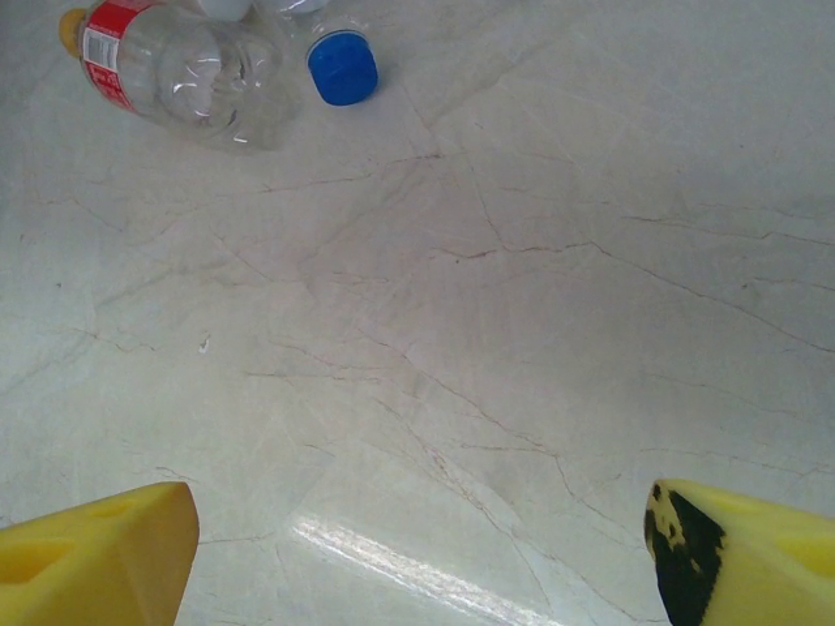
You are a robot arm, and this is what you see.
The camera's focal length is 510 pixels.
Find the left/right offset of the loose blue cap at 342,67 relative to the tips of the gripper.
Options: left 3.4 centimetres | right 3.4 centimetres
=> left 3.4 centimetres
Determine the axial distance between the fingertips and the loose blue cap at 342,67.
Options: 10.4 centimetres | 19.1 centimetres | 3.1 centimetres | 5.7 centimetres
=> 19.1 centimetres
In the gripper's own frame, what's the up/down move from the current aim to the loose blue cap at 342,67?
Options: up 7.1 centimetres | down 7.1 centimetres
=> up 7.1 centimetres
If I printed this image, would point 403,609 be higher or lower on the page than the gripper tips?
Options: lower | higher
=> lower
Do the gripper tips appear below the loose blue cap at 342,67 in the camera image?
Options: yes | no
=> yes
